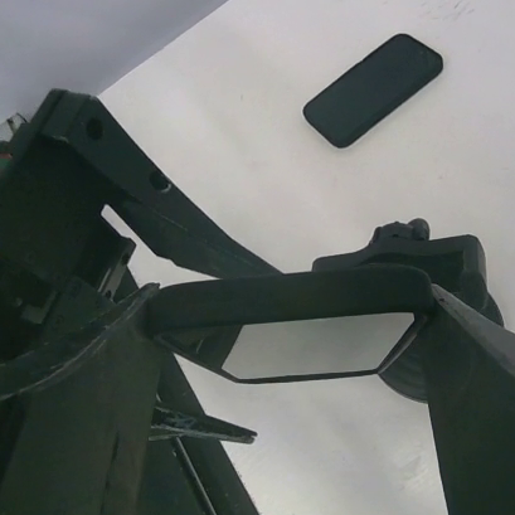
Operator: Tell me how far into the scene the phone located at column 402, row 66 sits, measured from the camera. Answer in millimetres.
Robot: approximately 530 mm
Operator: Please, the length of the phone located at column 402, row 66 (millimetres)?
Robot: approximately 151 mm
